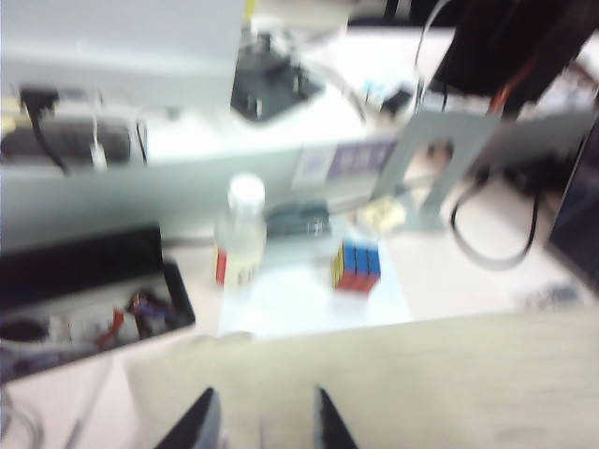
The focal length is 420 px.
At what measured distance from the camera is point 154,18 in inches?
20.75

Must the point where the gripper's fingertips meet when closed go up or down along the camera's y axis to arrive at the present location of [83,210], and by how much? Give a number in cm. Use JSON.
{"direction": "up", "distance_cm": 5.6}

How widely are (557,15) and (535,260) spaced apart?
17.90 inches

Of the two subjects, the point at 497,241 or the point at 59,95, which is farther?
the point at 497,241

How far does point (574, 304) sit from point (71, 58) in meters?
0.798

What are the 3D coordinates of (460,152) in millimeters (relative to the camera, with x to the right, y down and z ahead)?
(254, -122, 705)

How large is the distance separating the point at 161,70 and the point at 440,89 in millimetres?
628

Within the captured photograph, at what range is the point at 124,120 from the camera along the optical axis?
616 mm

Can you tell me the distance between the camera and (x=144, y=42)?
54.7cm

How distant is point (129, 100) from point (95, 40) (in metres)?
0.086

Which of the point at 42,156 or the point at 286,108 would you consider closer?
the point at 42,156

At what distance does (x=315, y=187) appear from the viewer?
0.686 metres

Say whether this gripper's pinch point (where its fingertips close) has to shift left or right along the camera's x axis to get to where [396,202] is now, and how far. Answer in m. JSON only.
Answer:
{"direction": "right", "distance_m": 0.178}

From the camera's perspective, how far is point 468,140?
0.687 meters

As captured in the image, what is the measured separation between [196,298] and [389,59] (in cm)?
87.7

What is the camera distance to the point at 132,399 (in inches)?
19.30

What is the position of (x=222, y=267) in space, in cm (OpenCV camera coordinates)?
(-11.0, 5.3, 54.7)

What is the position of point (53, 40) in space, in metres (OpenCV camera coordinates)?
(-0.308, -0.225, 0.517)

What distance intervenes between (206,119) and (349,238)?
0.334 metres

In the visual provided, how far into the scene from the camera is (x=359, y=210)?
2.436 feet

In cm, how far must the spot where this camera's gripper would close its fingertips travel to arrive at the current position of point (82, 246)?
49.3

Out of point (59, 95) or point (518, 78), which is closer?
point (59, 95)

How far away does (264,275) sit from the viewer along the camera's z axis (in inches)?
25.17

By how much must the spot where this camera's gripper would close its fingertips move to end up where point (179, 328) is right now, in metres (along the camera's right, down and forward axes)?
(-0.159, 0.097, 0.463)

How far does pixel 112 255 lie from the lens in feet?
1.790
